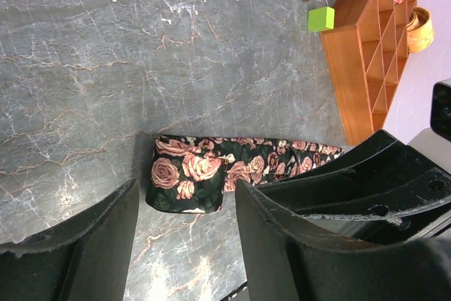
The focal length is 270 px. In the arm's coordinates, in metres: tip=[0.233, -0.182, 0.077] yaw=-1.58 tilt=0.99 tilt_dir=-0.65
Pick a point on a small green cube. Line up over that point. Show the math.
Small green cube: at (321, 15)
Spot straight below the gripper: (123, 166)
Offset right in the image ≈ 0.278 m
Offset up in the image ≈ 0.163 m
Image right, in the arm's axes = (cos(yaw), sin(yaw)) = (cos(-1.58), sin(-1.58)) = (-0.009, -1.000)
Image up, in the arm's axes = (-sin(yaw), cos(yaw)) = (1.000, -0.009)
Move = offset right * image right + offset up * image up = 0.278 * (-0.009, -1.000) + 0.163 * (1.000, -0.009) = (0.160, -0.279) m
Target = tip + move = (0.233, -0.182) + (0.160, -0.279) = (0.393, -0.461) m
Length of the move = sqrt(0.160^2 + (-0.279)^2) = 0.322 m
Lined up before moving (within 0.02 m)? 0.322 >= 0.02, so no
